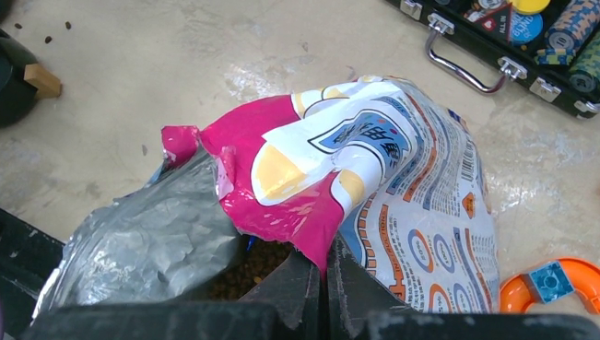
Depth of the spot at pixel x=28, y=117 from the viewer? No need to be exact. approximately 0.55 m
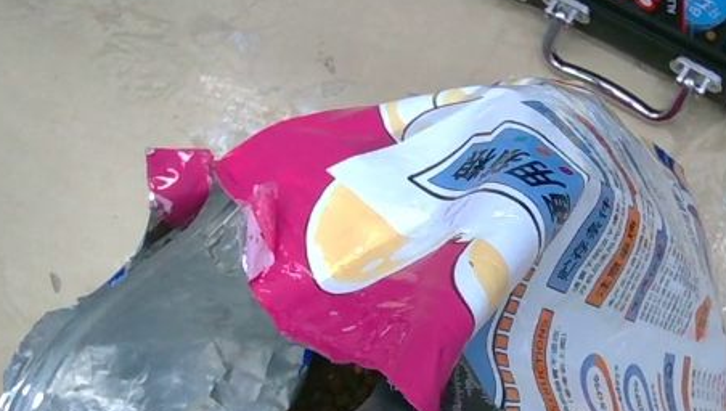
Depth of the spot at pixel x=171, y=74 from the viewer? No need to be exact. approximately 0.53 m
